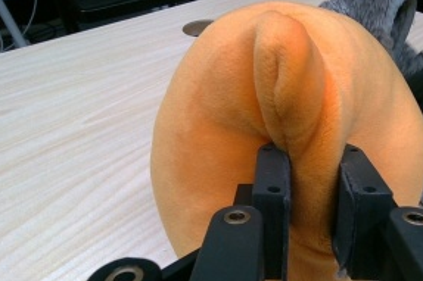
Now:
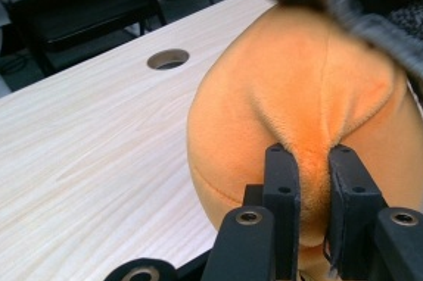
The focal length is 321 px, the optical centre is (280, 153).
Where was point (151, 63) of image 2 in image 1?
[186, 31]
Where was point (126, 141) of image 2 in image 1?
[155, 96]
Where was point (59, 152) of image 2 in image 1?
[89, 98]
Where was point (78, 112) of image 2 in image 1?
[111, 65]
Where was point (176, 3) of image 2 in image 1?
out of view
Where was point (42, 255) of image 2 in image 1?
[63, 188]
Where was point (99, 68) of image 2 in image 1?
[135, 28]
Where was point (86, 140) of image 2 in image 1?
[116, 90]
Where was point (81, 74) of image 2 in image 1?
[117, 31]
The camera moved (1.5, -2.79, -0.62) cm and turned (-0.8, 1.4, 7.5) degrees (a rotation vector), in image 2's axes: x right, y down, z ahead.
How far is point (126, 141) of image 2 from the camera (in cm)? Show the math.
In image 1: (155, 96)
Lens distortion: small
Corrected for the turn = (155, 96) rotated by (0.8, -1.4, -7.5) degrees = (139, 108)
Parallax in y = 108 - 141 = -33 px
Pixels from centre = 108 - 153 = -45 px
Depth = (focal length · move down - pixels from centre · move ahead) / parallax = (321 · (-2.79) - (-45) · (-0.62)) / (-33) = (-895.59 - 27.9) / (-33) = -923.49 / (-33) = 28.0 cm
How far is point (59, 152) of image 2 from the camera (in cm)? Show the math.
In image 1: (89, 98)
Lens distortion: small
Corrected for the turn = (89, 98) rotated by (0.8, -1.4, -7.5) degrees = (72, 119)
Parallax in y = 119 - 152 = -33 px
Pixels from centre = 119 - 153 = -34 px
Depth = (focal length · move down - pixels from centre · move ahead) / parallax = (321 · (-2.79) - (-34) · (-0.62)) / (-33) = (-895.59 - 21.08) / (-33) = -916.67 / (-33) = 27.8 cm
